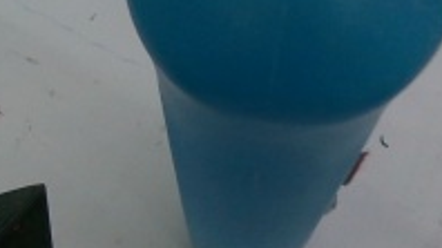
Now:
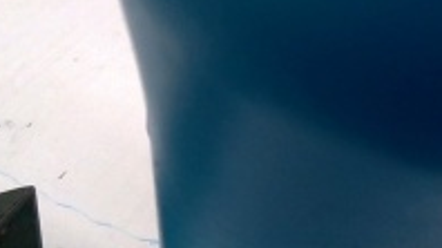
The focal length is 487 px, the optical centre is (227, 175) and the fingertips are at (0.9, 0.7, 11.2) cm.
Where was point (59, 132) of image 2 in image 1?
out of view
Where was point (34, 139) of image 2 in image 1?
out of view
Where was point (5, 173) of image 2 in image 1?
[45, 14]
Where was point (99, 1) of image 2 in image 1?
out of view
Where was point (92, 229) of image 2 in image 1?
[122, 66]
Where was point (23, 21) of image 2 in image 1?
out of view
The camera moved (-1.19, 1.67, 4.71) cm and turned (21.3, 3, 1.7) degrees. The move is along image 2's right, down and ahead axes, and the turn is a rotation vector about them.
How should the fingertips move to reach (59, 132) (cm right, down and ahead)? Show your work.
Match in image 1: out of view, so can't triangulate
Estimated depth ≈ 24.0 cm
Right of the camera = (x - centre x) × depth / focal length = (59 - 227) × 24.0 / 487 = -8.3 cm
Down from the camera = (y - centre y) × depth / focal length = (132 - 175) × 24.0 / 487 = -2.1 cm
From the fingertips = (right, down, depth) - fingertips = (-8.3, -2.1, 24.0) - (0.9, 0.7, 11.2) = (-9.2, -2.8, 12.8) cm
Would the fingertips close on that exact spot? no
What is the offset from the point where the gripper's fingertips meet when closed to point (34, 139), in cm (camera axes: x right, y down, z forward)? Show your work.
Match in image 1: out of view, so can't triangulate
Estimated depth ≈ 23.6 cm
Right of the camera = (x - centre x) × depth / focal length = (34 - 227) × 23.6 / 487 = -9.4 cm
Down from the camera = (y - centre y) × depth / focal length = (139 - 175) × 23.6 / 487 = -1.7 cm
From the fingertips = (right, down, depth) - fingertips = (-9.4, -1.7, 23.6) - (0.9, 0.7, 11.2) = (-10.3, -2.4, 12.4) cm
Would the fingertips close on that exact spot? no
